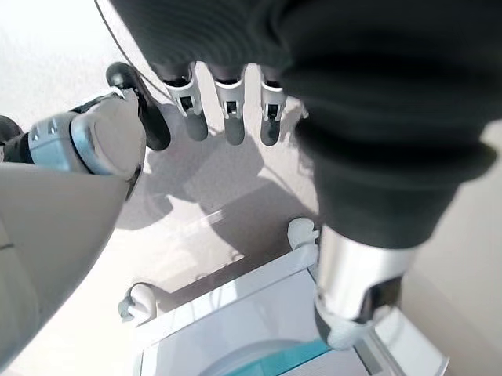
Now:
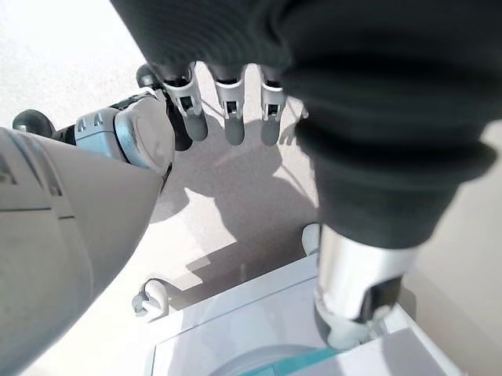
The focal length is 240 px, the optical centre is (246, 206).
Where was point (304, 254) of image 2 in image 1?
[290, 249]
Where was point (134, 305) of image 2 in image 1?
[120, 311]
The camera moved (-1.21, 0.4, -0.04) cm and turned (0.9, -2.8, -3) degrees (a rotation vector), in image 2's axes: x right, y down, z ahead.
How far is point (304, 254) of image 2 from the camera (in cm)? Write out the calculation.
Same point in image 1: (290, 249)
Lens distortion: small
With the camera's turn undone = (290, 249) rotated by (-0.9, 2.8, 3) degrees = (300, 256)
Disparity in x = 300 - 304 = -4 px, too small to triangulate
Estimated depth ~ 78.6 cm
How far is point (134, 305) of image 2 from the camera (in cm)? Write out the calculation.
Same point in image 1: (120, 311)
Lens distortion: small
With the camera's turn undone = (120, 311) rotated by (-0.9, 2.8, 3) degrees = (129, 307)
Disparity in x = 129 - 134 = -5 px, too small to triangulate
Estimated depth ~ 63.9 cm
